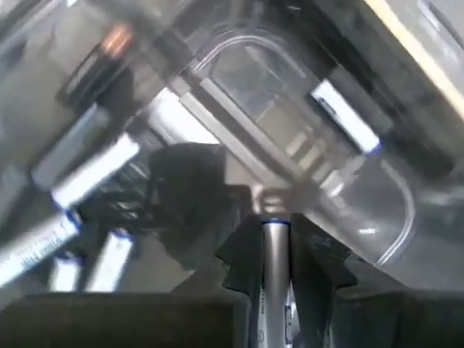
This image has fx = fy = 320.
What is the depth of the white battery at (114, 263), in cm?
14.9
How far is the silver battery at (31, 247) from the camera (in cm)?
14.0
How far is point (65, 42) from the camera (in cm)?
14.2
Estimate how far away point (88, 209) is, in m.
0.142
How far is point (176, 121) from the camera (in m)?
0.148
